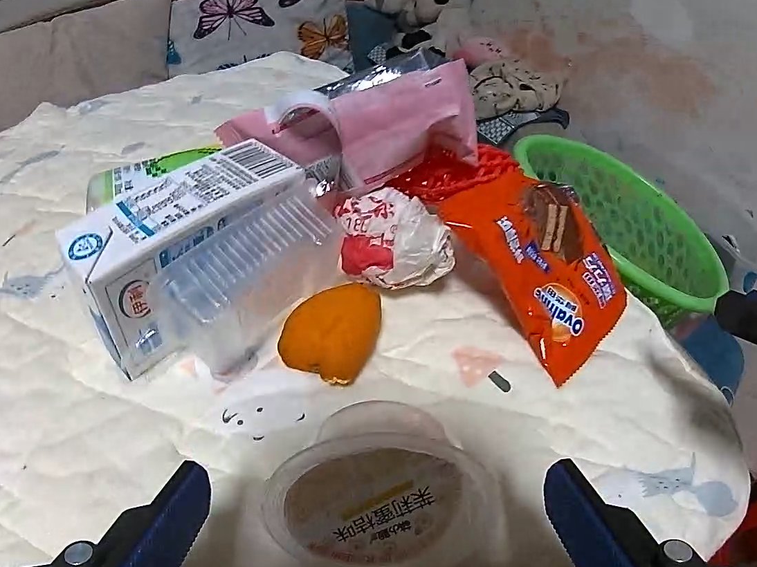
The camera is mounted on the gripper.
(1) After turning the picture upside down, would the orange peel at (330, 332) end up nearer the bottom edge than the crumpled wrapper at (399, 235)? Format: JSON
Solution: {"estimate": "no"}
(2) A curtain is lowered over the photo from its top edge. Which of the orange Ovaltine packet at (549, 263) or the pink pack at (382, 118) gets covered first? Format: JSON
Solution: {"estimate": "the pink pack"}
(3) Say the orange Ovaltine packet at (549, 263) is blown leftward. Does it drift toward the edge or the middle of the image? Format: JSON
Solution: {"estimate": "the middle"}
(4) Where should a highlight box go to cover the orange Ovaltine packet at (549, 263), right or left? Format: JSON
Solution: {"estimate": "right"}
